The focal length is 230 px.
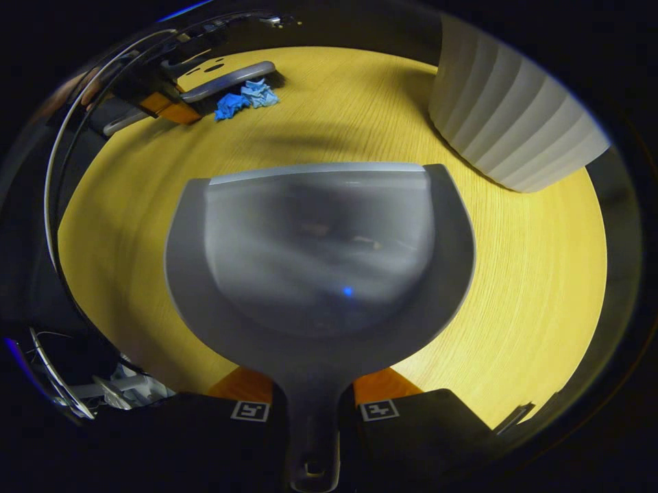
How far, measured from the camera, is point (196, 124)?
0.219 meters

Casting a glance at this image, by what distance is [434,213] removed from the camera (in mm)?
146

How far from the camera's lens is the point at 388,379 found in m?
0.084

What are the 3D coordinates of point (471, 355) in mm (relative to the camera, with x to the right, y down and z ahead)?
(124, 102, 135)

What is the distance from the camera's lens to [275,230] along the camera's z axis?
0.152 m

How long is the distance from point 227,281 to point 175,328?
9.0 centimetres

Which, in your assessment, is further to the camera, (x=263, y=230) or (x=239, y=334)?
(x=263, y=230)

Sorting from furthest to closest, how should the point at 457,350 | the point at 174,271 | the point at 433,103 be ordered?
the point at 433,103 > the point at 457,350 > the point at 174,271

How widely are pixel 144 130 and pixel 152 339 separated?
399mm

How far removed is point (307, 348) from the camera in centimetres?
11.7

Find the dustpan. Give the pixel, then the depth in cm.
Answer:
[317, 253], 14.9 cm

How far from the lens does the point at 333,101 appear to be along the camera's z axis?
0.214 metres

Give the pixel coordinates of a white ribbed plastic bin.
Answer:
(506, 130)

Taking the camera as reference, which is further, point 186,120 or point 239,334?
point 186,120

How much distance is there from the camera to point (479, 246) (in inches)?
6.27

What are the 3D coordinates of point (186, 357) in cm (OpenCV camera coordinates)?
(-12.9, 11.6, 14.5)

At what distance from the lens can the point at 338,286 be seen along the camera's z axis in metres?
0.141

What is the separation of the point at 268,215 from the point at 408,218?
0.101 meters

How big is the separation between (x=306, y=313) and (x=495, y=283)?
6.41 inches
